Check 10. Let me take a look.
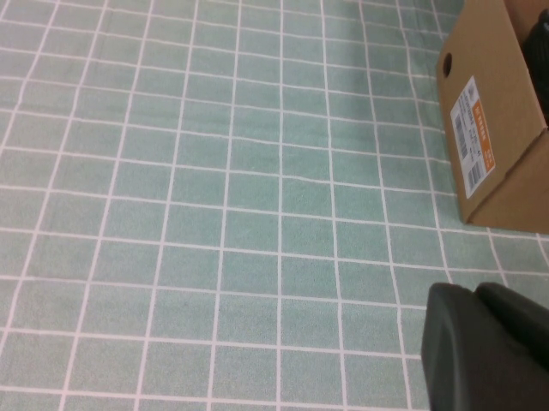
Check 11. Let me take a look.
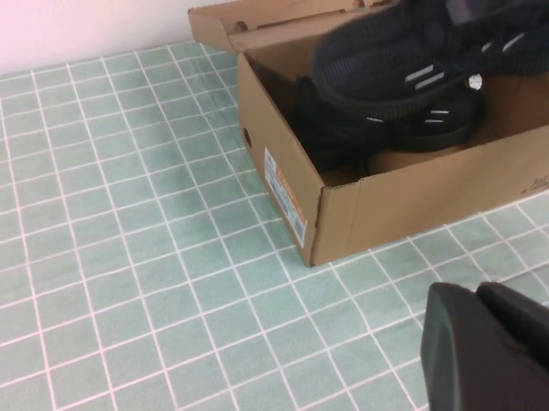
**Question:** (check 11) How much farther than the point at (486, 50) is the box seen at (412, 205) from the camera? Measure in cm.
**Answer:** by 7.8 centimetres

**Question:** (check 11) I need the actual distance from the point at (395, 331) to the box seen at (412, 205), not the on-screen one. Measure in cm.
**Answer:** Looks like 12.1 centimetres.

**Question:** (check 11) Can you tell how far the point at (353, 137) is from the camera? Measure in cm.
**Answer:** I'd say 57.0 centimetres.

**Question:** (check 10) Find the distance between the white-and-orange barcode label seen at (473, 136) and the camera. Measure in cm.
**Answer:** That's 45.5 centimetres.

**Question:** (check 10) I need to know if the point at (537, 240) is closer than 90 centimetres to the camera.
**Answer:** yes

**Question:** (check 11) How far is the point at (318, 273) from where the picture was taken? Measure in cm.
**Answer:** Approximately 52.1 centimetres.

